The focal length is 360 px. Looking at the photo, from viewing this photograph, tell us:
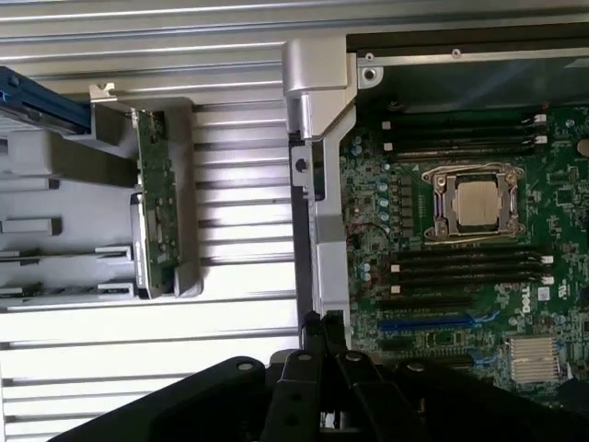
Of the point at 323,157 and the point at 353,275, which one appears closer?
the point at 323,157

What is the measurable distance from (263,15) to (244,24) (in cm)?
2.2

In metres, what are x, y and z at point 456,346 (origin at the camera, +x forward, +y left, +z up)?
(0.364, -0.165, -0.123)

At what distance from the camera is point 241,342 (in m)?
0.381

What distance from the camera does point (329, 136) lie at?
22.4 centimetres

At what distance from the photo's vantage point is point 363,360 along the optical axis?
11.0 centimetres

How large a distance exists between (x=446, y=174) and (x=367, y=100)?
0.115 meters

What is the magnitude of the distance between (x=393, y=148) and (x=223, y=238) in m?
0.194

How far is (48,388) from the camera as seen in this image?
1.263 ft

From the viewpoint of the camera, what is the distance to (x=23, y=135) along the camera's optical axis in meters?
0.229

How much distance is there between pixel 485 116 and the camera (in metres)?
0.353

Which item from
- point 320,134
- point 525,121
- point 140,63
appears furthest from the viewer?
point 140,63

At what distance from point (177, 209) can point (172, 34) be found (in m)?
0.183

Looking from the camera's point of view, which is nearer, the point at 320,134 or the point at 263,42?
the point at 320,134

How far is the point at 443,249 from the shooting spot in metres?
0.358

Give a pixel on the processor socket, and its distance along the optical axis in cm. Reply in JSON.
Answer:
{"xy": [479, 203], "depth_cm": 35.1}

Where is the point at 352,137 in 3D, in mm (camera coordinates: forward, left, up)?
(356, -57, 86)

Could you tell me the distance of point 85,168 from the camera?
27.8 cm
